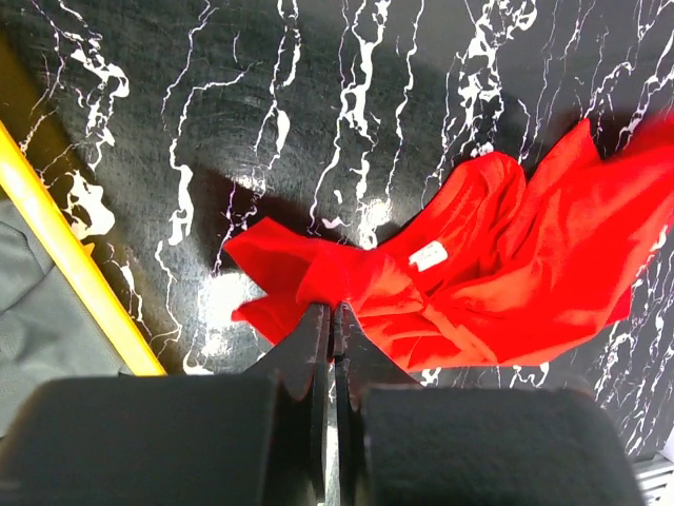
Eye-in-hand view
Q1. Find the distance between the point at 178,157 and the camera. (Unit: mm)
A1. About 257 millimeters

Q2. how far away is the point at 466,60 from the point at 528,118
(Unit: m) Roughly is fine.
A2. About 0.09 meters

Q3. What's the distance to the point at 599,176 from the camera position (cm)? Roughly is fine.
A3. About 38 centimeters

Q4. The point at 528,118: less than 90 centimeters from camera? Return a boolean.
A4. True

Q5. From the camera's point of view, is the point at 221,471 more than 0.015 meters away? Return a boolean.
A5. True

